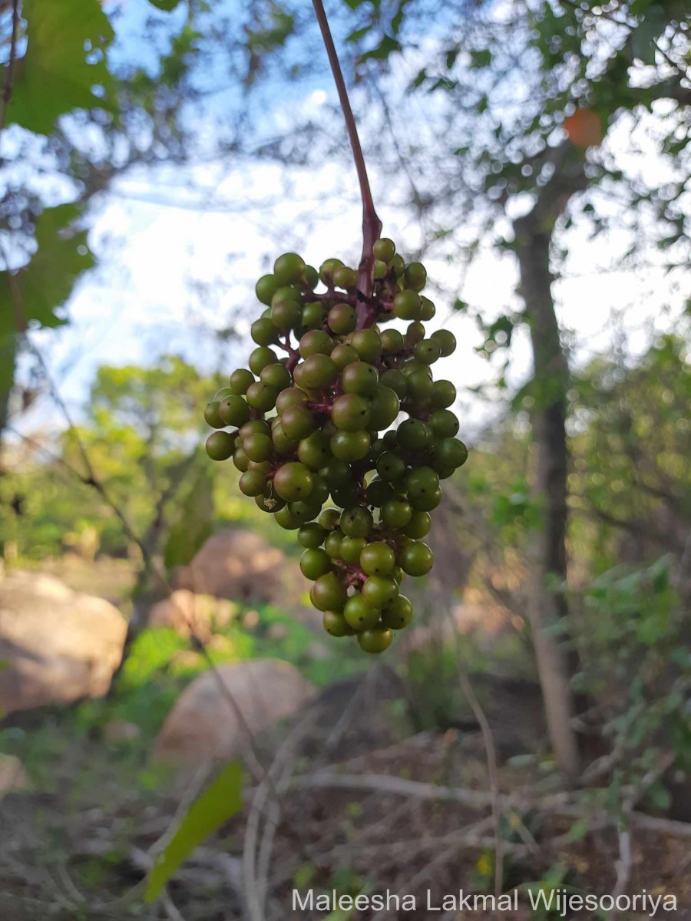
The rock near (218, 715) sits 3.01 m from the camera.
